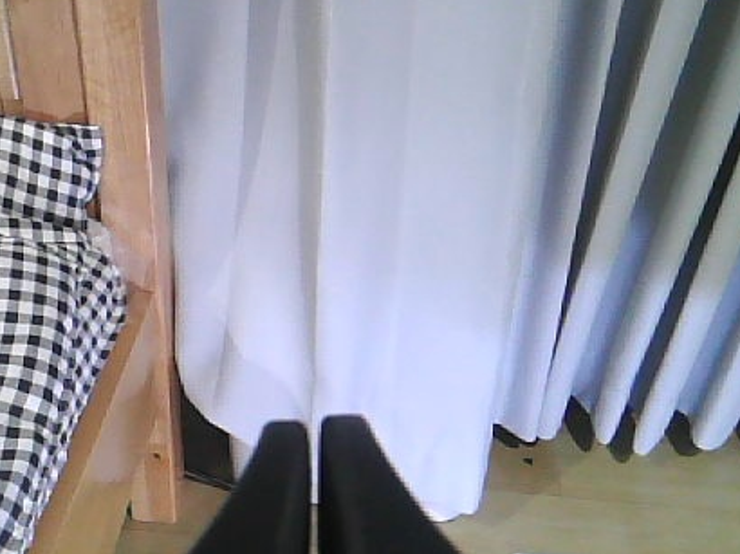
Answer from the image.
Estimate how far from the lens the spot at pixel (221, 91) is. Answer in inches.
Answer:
39.0 in.
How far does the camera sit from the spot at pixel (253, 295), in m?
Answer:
1.068 m.
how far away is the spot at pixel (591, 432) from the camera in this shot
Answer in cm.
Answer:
147.3 cm.
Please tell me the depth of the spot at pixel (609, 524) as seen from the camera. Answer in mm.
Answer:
1329 mm.
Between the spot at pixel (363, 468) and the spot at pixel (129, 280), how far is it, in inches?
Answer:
36.4 in.
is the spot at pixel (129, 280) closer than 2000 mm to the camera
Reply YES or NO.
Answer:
YES.
